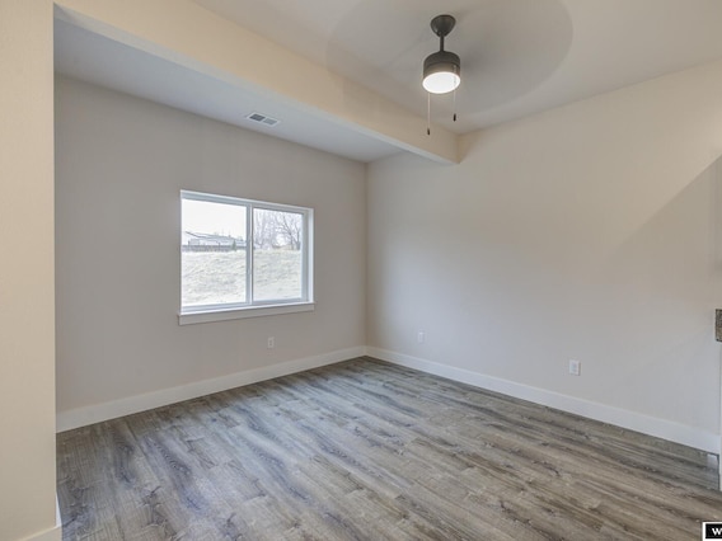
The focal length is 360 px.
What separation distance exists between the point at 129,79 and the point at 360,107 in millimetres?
1803

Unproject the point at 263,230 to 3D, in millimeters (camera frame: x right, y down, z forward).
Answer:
(-1120, -464, 4247)

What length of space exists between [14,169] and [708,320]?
4145 mm

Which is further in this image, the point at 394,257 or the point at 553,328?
the point at 394,257

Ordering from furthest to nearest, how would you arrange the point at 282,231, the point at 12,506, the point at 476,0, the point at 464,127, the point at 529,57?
the point at 282,231
the point at 464,127
the point at 529,57
the point at 476,0
the point at 12,506

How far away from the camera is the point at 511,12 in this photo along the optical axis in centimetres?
202

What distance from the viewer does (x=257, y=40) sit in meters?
2.33

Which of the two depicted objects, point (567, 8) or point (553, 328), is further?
point (553, 328)

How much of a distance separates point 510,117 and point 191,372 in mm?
3973

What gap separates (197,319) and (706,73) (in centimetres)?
463

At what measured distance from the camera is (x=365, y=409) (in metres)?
3.28

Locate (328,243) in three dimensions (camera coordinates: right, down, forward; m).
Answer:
(-0.41, -0.36, 4.74)

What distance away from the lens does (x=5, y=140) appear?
159 centimetres

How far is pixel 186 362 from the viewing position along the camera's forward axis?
3.56 m

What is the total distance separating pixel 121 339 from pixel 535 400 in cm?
378

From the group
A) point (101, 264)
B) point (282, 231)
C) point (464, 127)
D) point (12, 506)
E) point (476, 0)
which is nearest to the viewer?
point (12, 506)

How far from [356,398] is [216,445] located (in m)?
1.33

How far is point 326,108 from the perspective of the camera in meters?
2.69

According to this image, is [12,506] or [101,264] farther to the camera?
[101,264]

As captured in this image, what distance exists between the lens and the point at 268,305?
4.22m

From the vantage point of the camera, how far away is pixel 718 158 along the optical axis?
2407mm

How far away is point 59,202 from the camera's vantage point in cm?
288

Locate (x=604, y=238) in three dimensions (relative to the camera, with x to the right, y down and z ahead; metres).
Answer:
(2.07, -0.27, 2.94)
